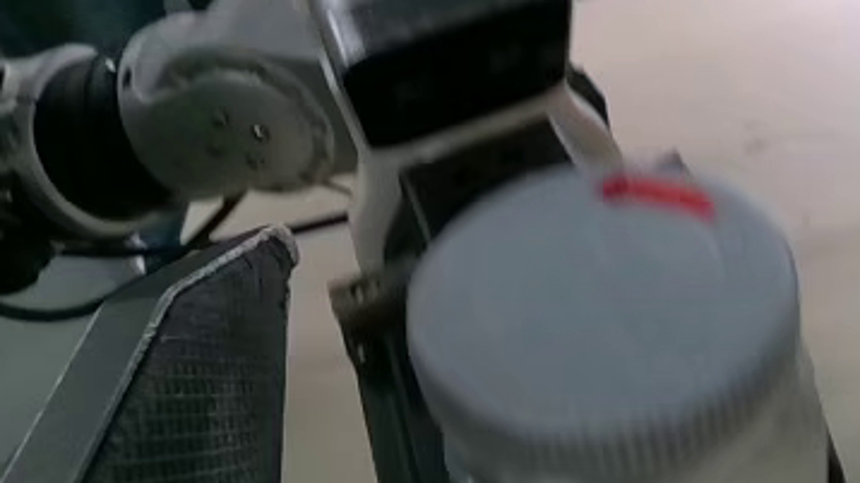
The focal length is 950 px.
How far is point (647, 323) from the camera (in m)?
0.100
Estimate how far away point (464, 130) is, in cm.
18.5
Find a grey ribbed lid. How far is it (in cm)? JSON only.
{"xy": [599, 330], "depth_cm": 10.1}
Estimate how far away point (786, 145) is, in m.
0.388
